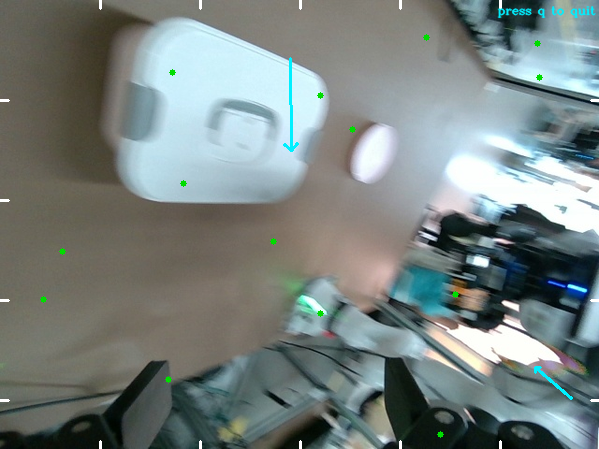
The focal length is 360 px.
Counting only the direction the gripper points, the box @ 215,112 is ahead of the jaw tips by 35.5 cm.
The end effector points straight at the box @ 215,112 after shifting 11.0 cm to the left and 19.2 cm up.
